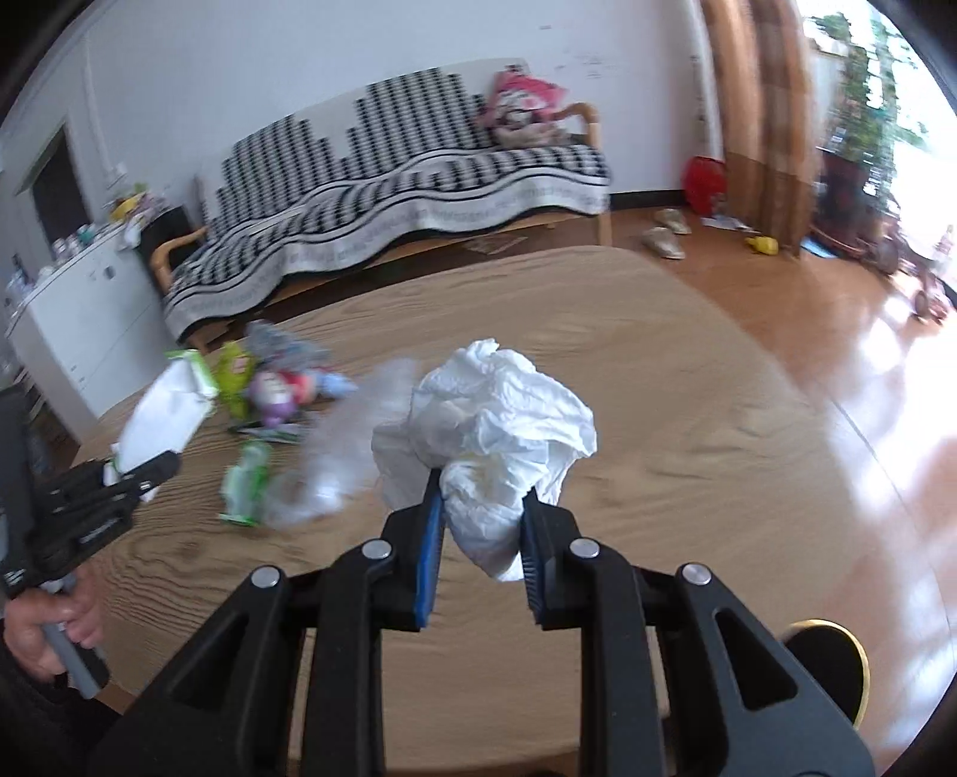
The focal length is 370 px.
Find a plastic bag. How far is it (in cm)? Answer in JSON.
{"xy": [503, 430], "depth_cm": 10.5}
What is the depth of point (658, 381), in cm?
28.4
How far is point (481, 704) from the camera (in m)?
0.143
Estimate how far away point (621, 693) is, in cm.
3.9
